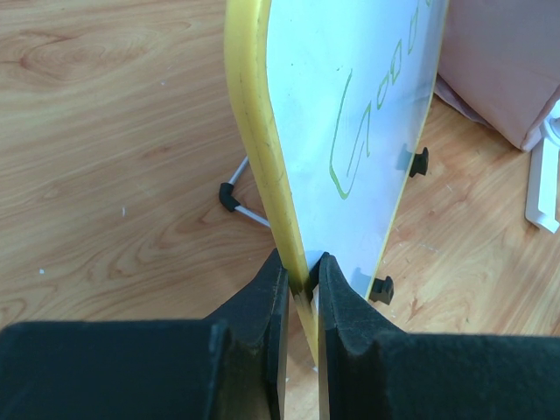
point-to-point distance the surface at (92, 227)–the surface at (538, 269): 47.7 centimeters
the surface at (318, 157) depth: 11.7 centimeters
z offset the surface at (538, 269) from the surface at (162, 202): 13.5 centimeters
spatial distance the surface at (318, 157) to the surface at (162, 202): 20.9 centimeters
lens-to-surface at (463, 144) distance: 47.0 centimeters
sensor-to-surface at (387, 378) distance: 3.1 centimeters
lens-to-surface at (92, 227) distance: 27.3 centimeters
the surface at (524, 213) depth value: 46.4 centimeters
